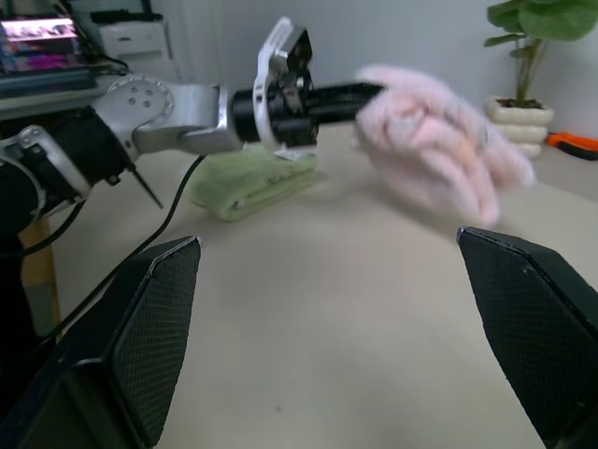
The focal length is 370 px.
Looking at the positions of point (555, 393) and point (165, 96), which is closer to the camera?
point (555, 393)

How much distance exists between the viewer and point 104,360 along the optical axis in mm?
55

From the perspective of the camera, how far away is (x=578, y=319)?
0.06m

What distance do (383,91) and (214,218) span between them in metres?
0.25

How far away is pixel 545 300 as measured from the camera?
0.07 meters

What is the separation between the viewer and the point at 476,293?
0.09 metres

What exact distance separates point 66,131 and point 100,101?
40 millimetres

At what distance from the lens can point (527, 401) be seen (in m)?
0.07

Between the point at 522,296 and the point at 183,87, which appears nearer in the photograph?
the point at 522,296

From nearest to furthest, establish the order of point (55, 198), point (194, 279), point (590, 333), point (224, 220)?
point (590, 333)
point (194, 279)
point (55, 198)
point (224, 220)

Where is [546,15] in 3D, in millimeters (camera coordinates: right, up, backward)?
(334, 276, -481)

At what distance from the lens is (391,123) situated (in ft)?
1.01

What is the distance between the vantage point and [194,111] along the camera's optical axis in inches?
12.69

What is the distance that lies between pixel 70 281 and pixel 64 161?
139 mm

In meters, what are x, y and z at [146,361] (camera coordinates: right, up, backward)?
(-0.026, -0.025, -0.065)

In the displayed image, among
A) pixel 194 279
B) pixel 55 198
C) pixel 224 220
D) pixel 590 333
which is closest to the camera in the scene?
pixel 590 333

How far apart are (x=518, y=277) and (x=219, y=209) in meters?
0.38

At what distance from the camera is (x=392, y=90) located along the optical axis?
310 mm

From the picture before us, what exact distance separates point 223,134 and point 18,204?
0.556ft

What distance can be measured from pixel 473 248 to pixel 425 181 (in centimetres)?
25.7

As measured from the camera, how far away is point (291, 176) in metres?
0.50

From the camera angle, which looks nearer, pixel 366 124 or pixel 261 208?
pixel 366 124

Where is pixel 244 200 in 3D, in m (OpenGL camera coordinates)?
(-0.061, 0.028, -0.449)
